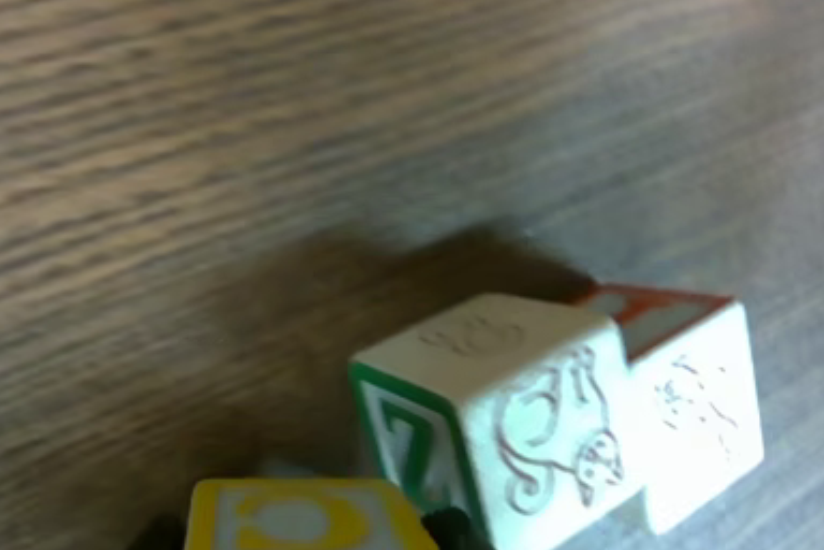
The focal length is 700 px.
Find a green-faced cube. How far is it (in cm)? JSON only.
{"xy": [492, 389], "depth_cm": 9.4}
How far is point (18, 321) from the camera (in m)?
0.096
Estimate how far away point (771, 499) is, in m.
0.181
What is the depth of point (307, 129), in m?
0.111
